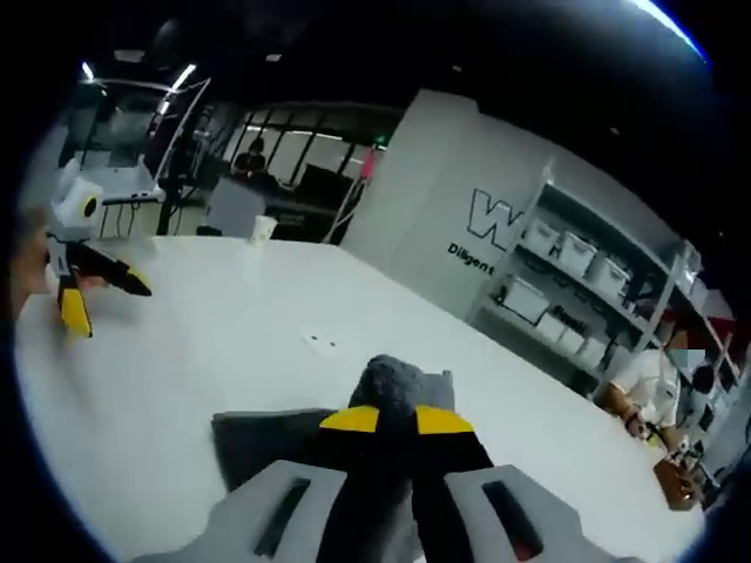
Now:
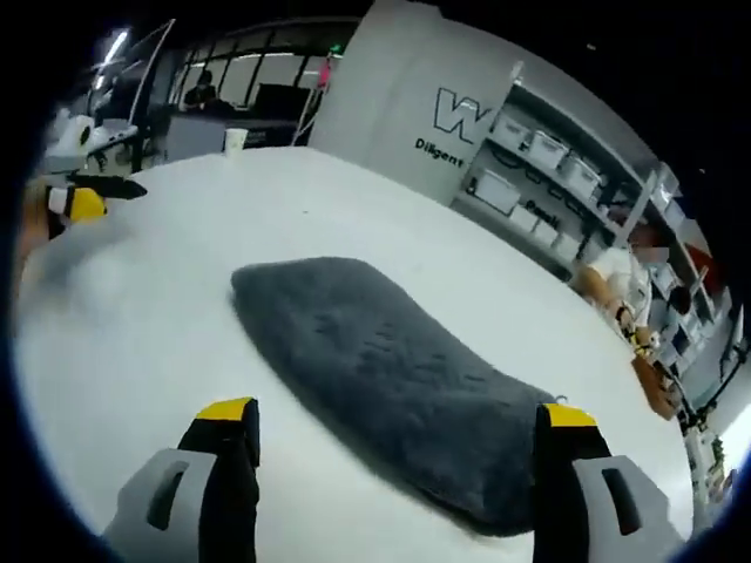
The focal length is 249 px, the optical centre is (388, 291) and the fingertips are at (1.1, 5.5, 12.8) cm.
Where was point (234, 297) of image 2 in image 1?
[213, 436]
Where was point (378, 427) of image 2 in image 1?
out of view
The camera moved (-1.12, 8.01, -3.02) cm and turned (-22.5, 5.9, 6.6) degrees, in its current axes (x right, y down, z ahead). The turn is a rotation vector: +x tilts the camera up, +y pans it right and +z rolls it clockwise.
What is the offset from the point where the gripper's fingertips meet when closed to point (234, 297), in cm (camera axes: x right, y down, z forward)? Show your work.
Same point in image 1: (213, 436)
Lens distortion: too large to triangulate
Estimated depth ≈ 22.5 cm
Right of the camera ≈ -16.2 cm
Down from the camera ≈ 0.6 cm
Offset = (right, down, depth) - fingertips = (-16.2, 0.6, 22.5) - (1.1, 5.5, 12.8) = (-17.3, -4.9, 9.7) cm
Would the fingertips close on that exact spot? no
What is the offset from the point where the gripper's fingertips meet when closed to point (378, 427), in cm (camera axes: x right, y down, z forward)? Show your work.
Same point in image 1: out of view, so can't triangulate
Estimated depth ≈ 16.4 cm
Right of the camera ≈ -0.7 cm
Down from the camera ≈ 10.0 cm
Offset = (right, down, depth) - fingertips = (-0.7, 10.0, 16.4) - (1.1, 5.5, 12.8) = (-1.8, 4.5, 3.6) cm
Would the fingertips close on that exact spot? no
